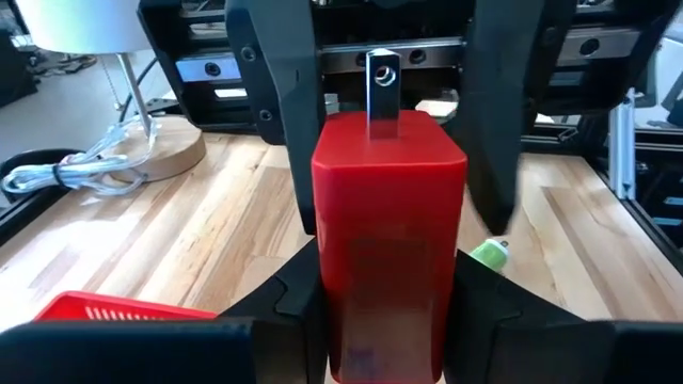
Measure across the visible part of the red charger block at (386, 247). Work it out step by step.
Actual span ≈ 2.7 cm
Edge pixels: (319, 247), (455, 247)
Span in the image = 455 − 319 = 136 px
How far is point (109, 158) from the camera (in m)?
0.453
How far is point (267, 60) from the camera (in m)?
0.109
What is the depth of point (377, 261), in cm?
6.9
